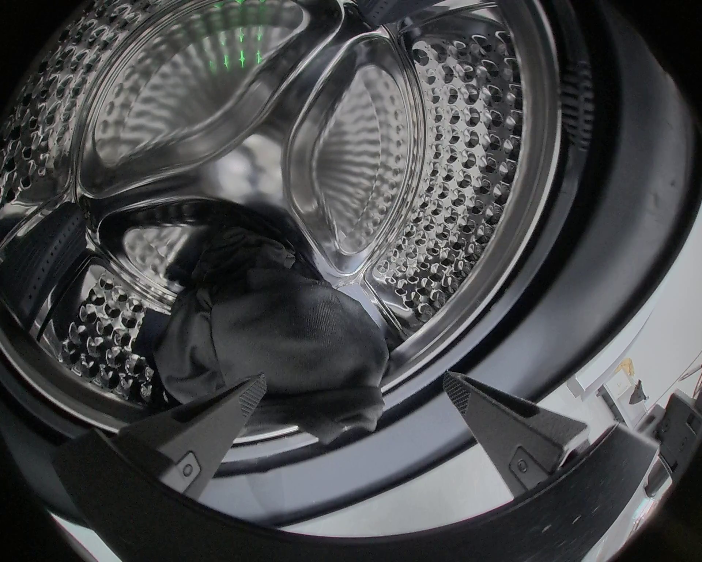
[INFO] distant one of pixel (283, 442), pixel (196, 179): pixel (196, 179)
[INFO] pixel (407, 423) range from camera (millimetres): 131
[INFO] pixel (467, 293) distance to camera (millimetres): 138
[INFO] pixel (267, 115) camera depth (millimetres): 143
[INFO] lens-to-pixel (485, 354) distance (millimetres): 113
